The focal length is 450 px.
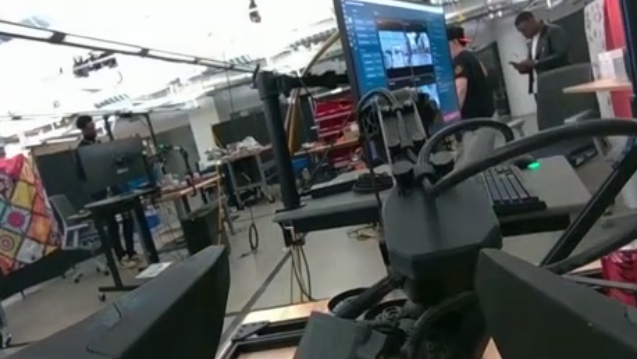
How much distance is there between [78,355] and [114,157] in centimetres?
457.4

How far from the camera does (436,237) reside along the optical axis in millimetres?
234

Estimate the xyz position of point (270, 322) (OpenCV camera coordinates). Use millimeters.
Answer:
(-95, 282, 882)

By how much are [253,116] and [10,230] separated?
3.015 meters

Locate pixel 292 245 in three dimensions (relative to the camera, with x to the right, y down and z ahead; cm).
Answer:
(-7.6, 19.6, 132.9)

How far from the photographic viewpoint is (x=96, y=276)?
4.893 metres

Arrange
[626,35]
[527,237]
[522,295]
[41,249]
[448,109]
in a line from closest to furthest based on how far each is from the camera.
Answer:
[522,295] → [626,35] → [527,237] → [448,109] → [41,249]

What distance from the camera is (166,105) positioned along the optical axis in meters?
5.504

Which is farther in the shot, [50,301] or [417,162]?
[50,301]

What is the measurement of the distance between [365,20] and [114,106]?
16.425 feet

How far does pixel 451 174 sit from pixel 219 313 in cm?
18.8

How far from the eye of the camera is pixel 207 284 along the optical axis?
0.295ft

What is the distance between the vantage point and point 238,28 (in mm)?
5247

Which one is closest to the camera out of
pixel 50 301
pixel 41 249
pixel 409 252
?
pixel 409 252

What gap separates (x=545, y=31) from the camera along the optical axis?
371.4 cm

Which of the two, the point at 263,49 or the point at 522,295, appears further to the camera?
the point at 263,49

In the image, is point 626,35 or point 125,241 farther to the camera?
point 125,241

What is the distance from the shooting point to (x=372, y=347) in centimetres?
21.5

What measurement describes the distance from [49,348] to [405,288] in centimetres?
22.2

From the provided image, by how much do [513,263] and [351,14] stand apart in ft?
3.331

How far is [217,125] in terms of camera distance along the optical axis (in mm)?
5591

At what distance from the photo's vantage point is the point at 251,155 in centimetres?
557.6

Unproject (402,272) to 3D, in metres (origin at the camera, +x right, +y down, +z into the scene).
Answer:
(0.046, 0.050, 0.245)
